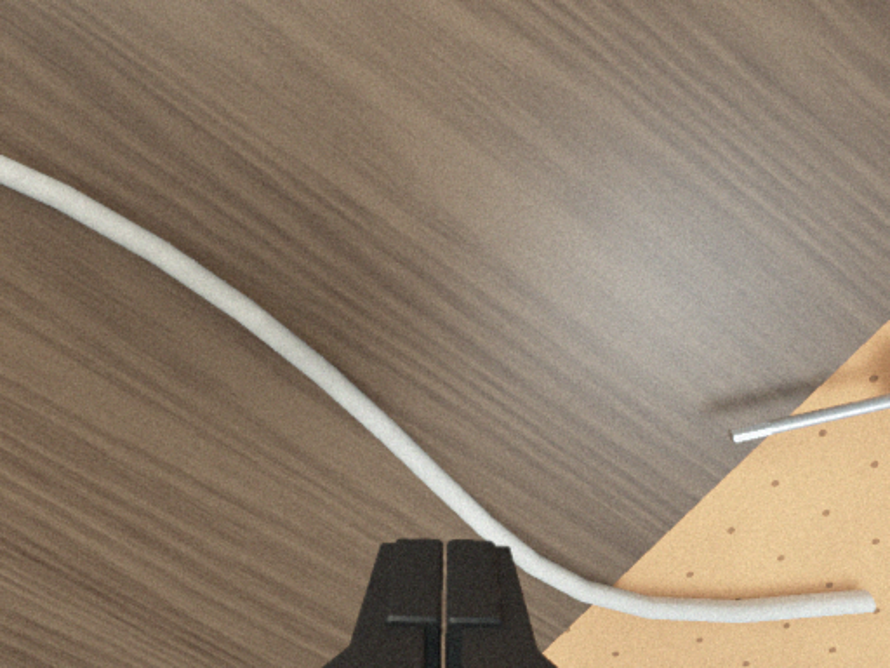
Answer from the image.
I need the offset from my fingertips to the spot at x=876, y=641 along my own left/right, up/down and forward/back axes.
A: 146 mm right, 85 mm up, 62 mm forward
B: 146 mm right, 85 mm down, 62 mm forward
C: 146 mm left, 85 mm up, 62 mm forward
D: 146 mm left, 85 mm down, 62 mm forward
-> B
Is the spot at x=654, y=508 leftward or rightward of the gripper?
A: left
B: right
-> B
Is the spot at x=37, y=35 left or right of the gripper, and by how much?
A: 99 mm left
B: 99 mm right
-> A
Along the approach direction, how far is the spot at x=654, y=508 past the fingertips?
A: 31 mm
B: 7 mm
C: 15 mm
D: 63 mm
-> D
